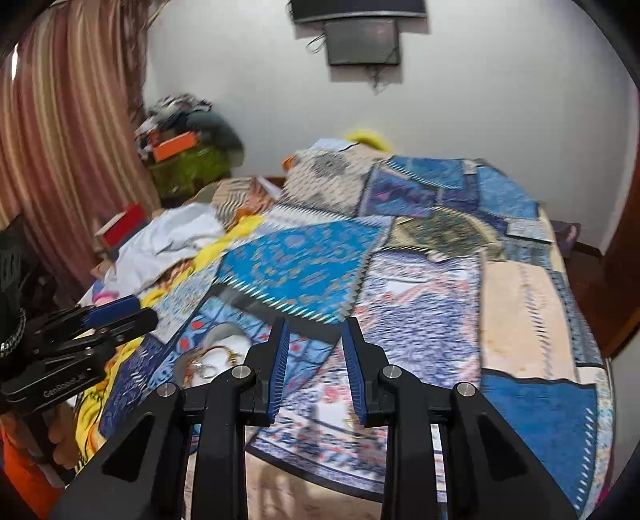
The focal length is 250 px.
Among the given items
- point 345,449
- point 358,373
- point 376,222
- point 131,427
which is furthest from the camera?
point 376,222

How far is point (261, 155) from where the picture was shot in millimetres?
1605

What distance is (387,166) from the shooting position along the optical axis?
0.656m

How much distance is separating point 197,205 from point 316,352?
90.8 cm

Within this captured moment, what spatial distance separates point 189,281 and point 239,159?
157.4cm

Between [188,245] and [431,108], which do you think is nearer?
[188,245]

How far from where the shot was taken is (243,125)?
4.850 ft

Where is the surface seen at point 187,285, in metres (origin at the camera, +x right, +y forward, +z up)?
(-0.208, 0.376, -0.035)

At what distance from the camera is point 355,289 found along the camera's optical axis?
1.060 feet

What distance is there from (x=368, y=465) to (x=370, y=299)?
21.2cm

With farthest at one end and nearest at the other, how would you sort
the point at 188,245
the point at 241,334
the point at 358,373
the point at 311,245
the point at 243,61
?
1. the point at 243,61
2. the point at 188,245
3. the point at 311,245
4. the point at 241,334
5. the point at 358,373

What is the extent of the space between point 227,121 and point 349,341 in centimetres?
185.1

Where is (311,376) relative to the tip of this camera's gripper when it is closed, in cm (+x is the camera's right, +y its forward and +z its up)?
(-0.1, 10.5, -7.7)

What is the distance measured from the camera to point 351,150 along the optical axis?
69.6 centimetres

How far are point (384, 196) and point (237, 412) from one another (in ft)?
2.097

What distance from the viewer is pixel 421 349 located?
0.662 feet

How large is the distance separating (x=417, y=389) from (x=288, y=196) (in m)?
0.634

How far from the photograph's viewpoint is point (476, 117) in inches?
37.57

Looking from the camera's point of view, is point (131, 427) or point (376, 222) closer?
point (131, 427)

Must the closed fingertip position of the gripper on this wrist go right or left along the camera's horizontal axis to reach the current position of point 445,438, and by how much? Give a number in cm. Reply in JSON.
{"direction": "right", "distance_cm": 4.2}

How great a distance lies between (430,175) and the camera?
663 mm

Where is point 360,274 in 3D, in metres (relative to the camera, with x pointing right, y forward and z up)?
(0.067, 0.337, -0.013)

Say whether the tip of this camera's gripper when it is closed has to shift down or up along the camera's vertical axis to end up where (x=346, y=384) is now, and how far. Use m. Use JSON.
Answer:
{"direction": "down", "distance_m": 0.066}

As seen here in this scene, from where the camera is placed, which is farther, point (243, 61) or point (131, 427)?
point (243, 61)

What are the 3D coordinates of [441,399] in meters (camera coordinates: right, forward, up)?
(0.042, 0.063, -0.044)

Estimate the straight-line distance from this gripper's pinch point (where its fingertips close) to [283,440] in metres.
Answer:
0.104

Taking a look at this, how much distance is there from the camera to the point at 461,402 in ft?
0.186
